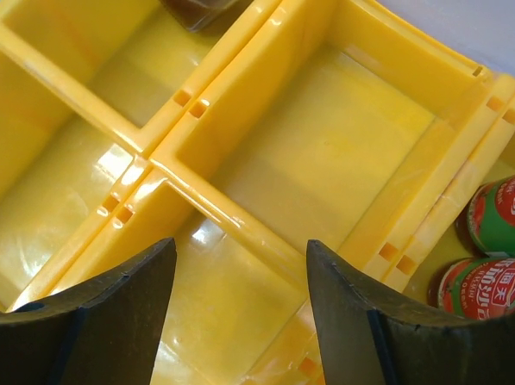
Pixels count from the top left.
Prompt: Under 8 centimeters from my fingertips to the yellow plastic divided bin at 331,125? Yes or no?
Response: no

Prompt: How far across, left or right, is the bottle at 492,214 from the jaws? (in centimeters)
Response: 13.5 centimeters right, roughly.

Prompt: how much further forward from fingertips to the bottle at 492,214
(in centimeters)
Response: 3.1 centimeters or so.

